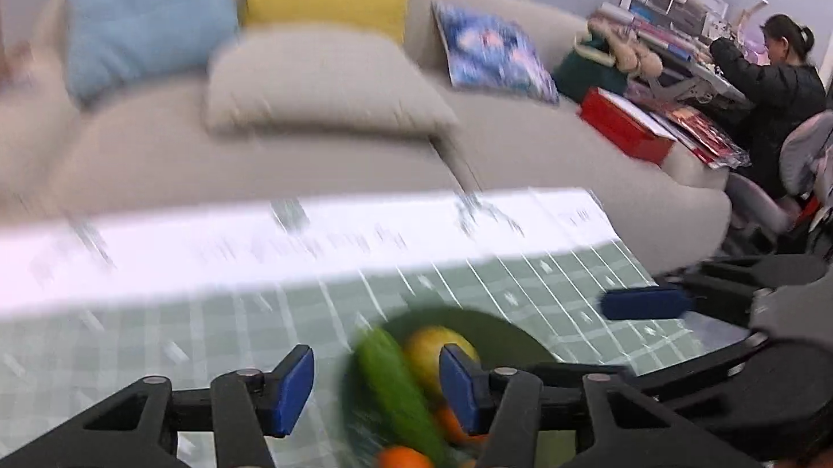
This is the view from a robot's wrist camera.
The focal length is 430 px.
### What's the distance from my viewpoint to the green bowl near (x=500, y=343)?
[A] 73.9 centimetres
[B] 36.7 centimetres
B

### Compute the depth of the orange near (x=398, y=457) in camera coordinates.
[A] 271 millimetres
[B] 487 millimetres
A

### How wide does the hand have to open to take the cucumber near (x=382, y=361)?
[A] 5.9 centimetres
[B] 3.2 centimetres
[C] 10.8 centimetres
B

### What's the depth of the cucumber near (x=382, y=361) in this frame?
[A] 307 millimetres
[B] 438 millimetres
A

